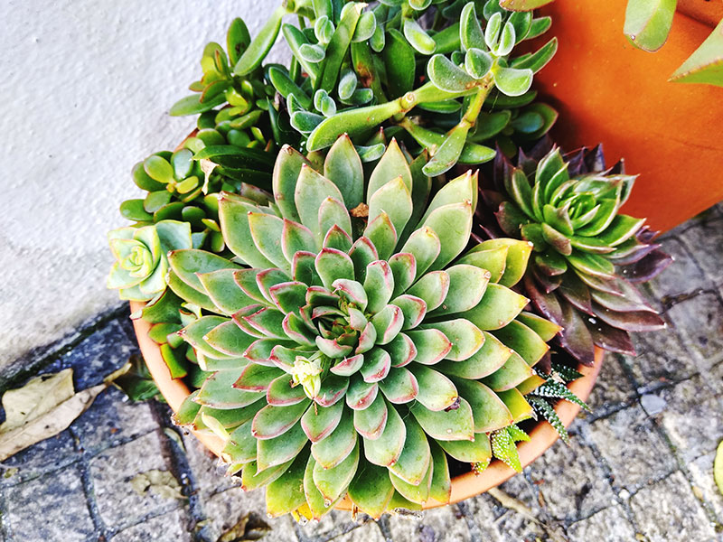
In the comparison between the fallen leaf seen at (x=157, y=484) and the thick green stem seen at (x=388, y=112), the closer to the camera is the thick green stem.
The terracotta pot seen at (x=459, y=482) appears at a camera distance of 19 inches.
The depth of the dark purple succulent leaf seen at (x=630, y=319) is 19 inches.
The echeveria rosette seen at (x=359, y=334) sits 17 inches from the camera.
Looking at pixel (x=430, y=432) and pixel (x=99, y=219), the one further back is pixel (x=99, y=219).
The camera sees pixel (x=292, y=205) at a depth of 18 inches.
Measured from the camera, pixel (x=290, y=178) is 18 inches away.
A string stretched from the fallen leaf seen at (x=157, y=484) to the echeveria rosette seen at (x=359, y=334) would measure 10 inches.
